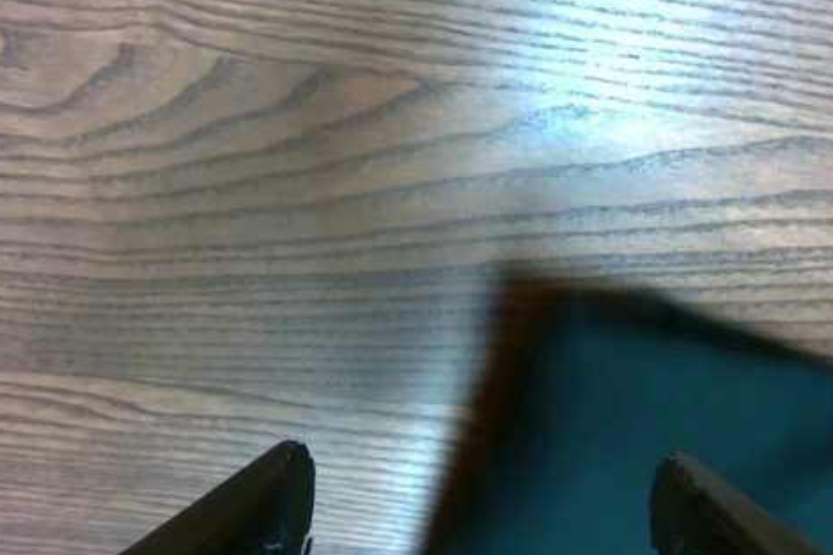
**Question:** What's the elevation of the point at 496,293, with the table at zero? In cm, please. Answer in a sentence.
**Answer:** It's 0.0 cm up.

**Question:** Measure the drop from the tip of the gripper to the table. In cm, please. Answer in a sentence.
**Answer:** I'd estimate 11.7 cm.

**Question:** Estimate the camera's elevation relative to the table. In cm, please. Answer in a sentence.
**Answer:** The camera is at 19.7 cm.

